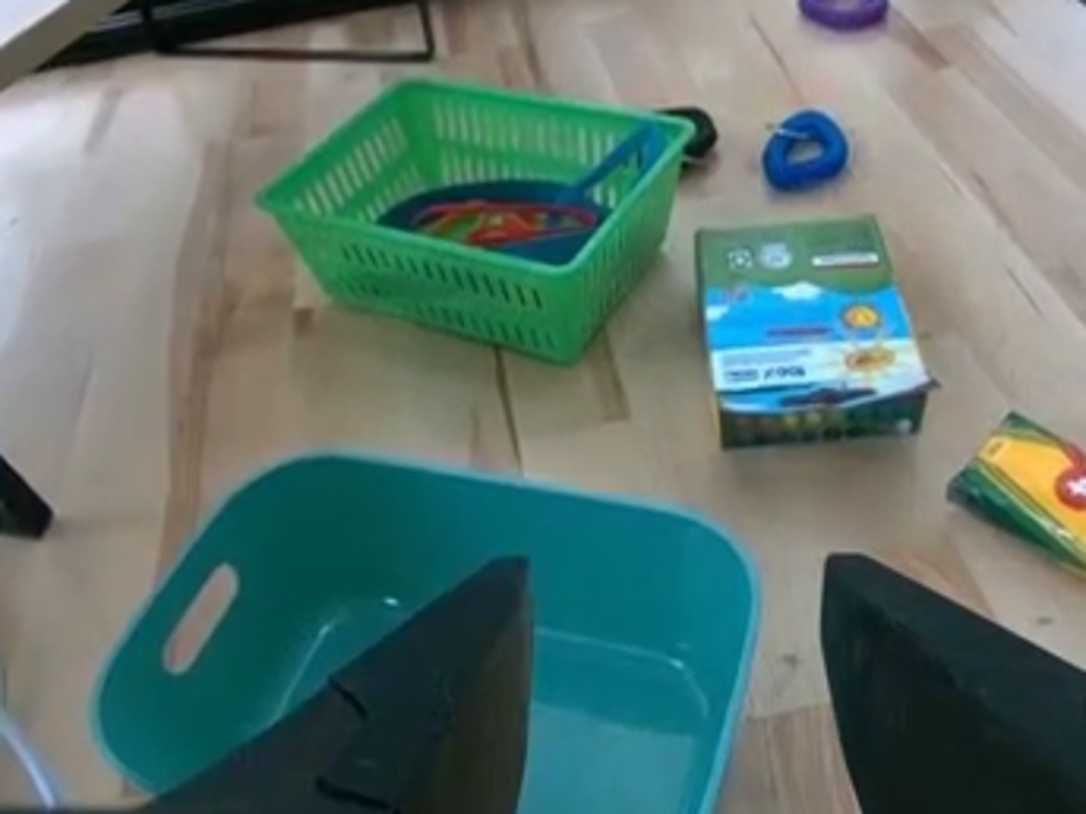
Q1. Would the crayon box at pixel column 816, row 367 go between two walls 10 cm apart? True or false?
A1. true

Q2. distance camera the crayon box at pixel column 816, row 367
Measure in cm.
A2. roughly 34.9 cm

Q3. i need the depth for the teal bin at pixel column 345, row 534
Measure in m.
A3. roughly 0.308 m

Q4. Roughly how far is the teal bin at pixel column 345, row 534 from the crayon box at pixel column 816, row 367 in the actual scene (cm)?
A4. roughly 16.5 cm

